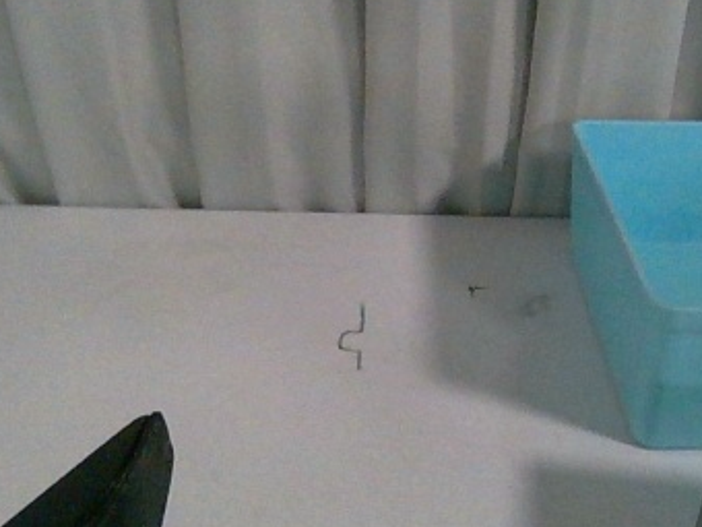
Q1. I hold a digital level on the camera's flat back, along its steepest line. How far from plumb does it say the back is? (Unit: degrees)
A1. 33

